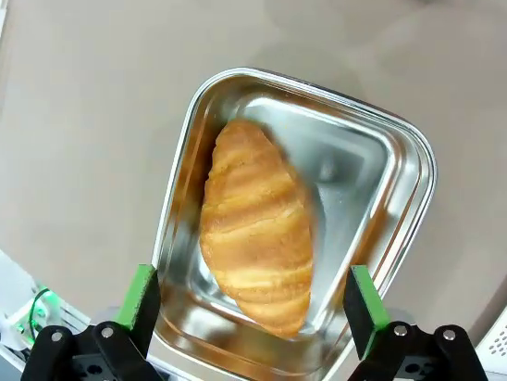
What's the minimum gripper opening that fits around the bread at (257,223)?
A. 1.4 centimetres
B. 6.6 centimetres
C. 3.0 centimetres
Answer: B.
